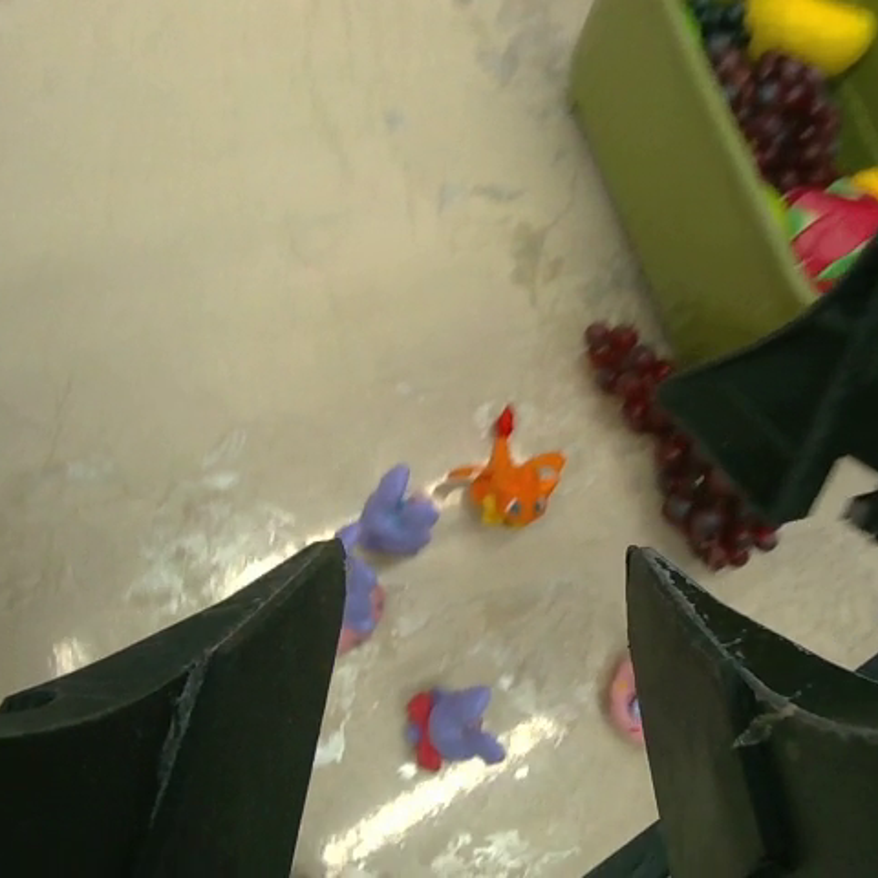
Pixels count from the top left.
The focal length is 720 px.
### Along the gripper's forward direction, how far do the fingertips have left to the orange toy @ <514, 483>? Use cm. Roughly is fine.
18 centimeters.

